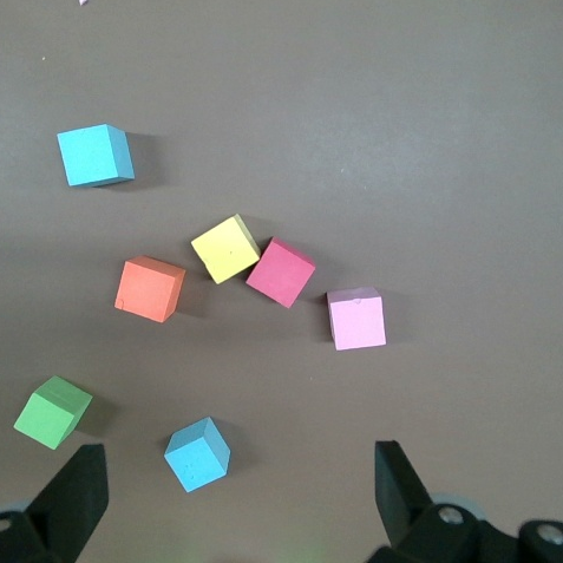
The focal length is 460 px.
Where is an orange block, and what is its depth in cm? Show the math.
Location: (152, 282)
Opposite edges: (140, 315), (157, 261)
Size in pixels = √((157 - 140)² + (315 - 261)²) = 57 px
True size ≈ 7.0 cm
Depth = focal length · true size / size in pixels = 460 · 7.0 / 57 = 56.5 cm
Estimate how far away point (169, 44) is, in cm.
54.4
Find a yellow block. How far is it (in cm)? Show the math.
Location: (228, 249)
Opposite edges: (204, 263), (251, 235)
Size in pixels = √((251 - 204)² + (263 - 235)²) = 55 px
True size ≈ 6.3 cm
Depth = focal length · true size / size in pixels = 460 · 6.3 / 55 = 52.7 cm
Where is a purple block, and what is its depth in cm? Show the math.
Location: (357, 315)
Opposite edges: (353, 288), (360, 348)
Size in pixels = √((360 - 353)² + (348 - 288)²) = 60 px
True size ≈ 7.5 cm
Depth = focal length · true size / size in pixels = 460 · 7.5 / 60 = 57.5 cm
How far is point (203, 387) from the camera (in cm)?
62.5
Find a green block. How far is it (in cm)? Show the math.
Location: (52, 412)
Opposite edges: (29, 398), (76, 425)
Size in pixels = √((76 - 29)² + (425 - 398)²) = 54 px
True size ≈ 6.8 cm
Depth = focal length · true size / size in pixels = 460 · 6.8 / 54 = 57.9 cm
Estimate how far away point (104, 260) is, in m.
0.60
